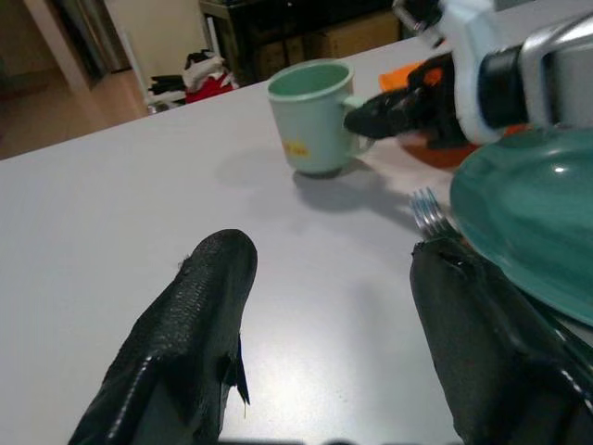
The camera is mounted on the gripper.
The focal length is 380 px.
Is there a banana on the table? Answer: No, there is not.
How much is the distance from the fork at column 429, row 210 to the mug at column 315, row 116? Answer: Roughly 0.127m
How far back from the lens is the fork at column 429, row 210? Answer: Roughly 0.306m
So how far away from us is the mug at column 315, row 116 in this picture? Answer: Roughly 0.332m
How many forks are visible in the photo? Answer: One fork is visible.
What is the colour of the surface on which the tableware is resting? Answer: The tableware is resting on a white surface.
